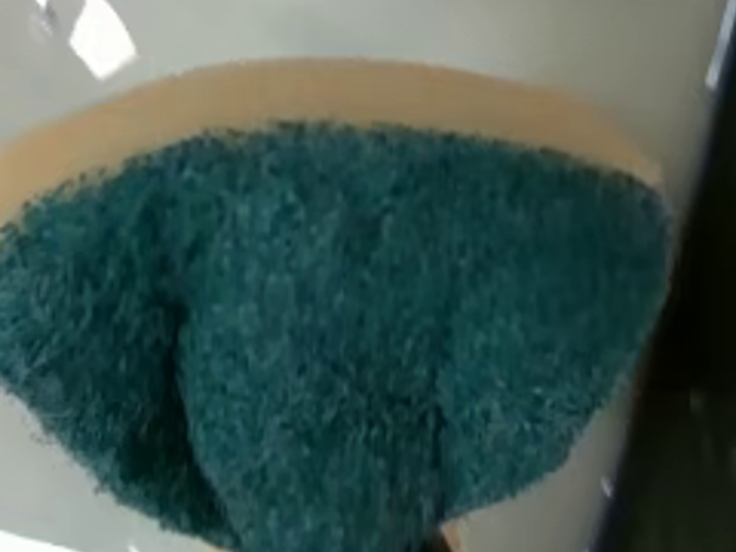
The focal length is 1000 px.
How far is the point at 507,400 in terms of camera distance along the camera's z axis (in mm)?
78

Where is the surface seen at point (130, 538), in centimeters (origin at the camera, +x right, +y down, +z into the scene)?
(-4.3, 4.7, 18.2)

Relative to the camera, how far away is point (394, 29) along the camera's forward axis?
159 millimetres

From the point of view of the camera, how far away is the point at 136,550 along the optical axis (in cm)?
18.3

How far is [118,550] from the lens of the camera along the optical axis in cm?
18.3

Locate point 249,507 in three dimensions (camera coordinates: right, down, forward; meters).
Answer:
(-0.009, 0.017, 0.076)

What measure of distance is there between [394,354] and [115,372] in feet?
0.069

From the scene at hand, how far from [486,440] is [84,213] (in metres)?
0.035

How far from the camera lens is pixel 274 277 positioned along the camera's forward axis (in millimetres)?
73

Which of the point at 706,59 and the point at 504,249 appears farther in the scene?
the point at 706,59

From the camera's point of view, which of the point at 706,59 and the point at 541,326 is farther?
the point at 706,59

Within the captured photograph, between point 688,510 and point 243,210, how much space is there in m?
0.100

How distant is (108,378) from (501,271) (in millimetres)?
31

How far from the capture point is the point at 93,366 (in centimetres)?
7.4

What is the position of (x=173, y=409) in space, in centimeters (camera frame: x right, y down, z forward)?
(-1.5, 1.0, 7.7)

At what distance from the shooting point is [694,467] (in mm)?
143

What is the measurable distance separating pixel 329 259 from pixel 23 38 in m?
0.112

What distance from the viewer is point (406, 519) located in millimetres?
78

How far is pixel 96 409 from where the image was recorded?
7.6 cm

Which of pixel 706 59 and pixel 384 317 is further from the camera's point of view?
pixel 706 59

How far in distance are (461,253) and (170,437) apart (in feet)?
0.087
